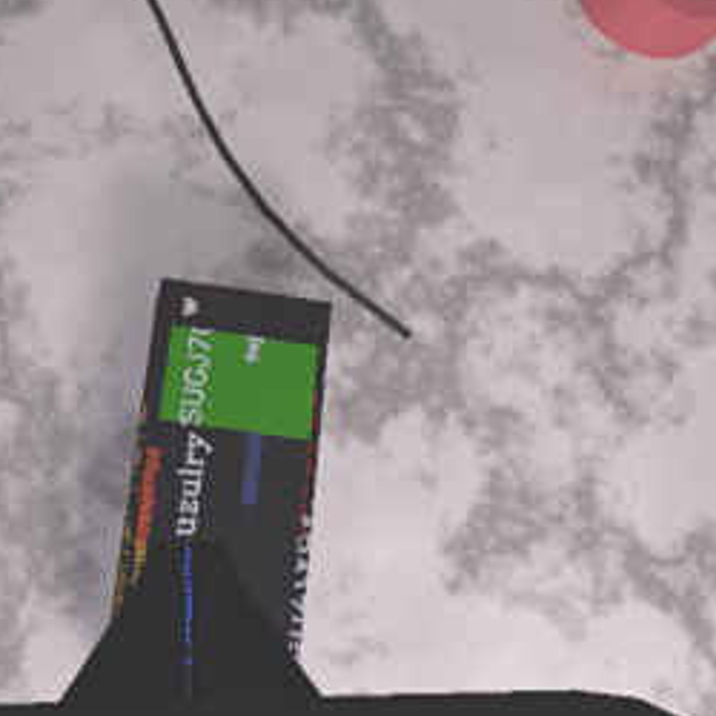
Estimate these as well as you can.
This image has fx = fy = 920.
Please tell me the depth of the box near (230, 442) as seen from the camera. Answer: I'd estimate 17.0 inches.
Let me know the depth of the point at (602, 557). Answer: I'd say 21.2 inches.
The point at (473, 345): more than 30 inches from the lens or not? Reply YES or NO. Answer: NO
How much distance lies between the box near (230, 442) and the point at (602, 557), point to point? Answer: They're about 8.8 inches apart.
